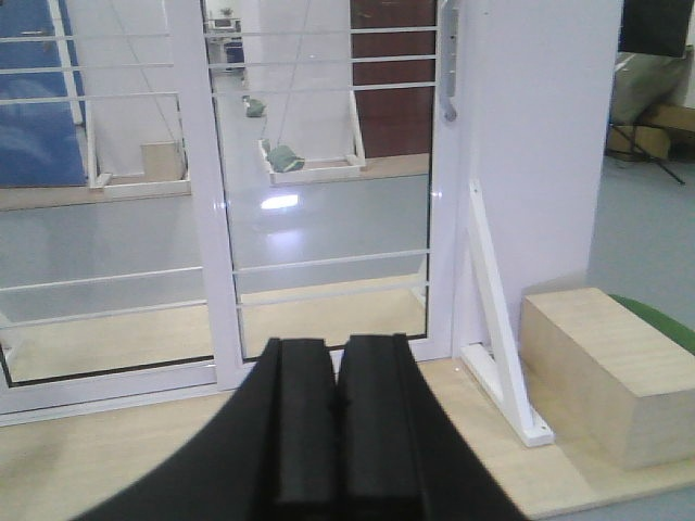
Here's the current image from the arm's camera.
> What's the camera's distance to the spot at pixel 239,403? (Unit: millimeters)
about 94 millimeters
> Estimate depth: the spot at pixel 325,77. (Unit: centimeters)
about 131 centimeters
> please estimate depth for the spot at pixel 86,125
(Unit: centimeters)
about 126 centimeters
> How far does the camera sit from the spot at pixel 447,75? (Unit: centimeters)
about 133 centimeters
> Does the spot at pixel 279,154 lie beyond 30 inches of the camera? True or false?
true
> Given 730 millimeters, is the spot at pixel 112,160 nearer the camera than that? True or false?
false
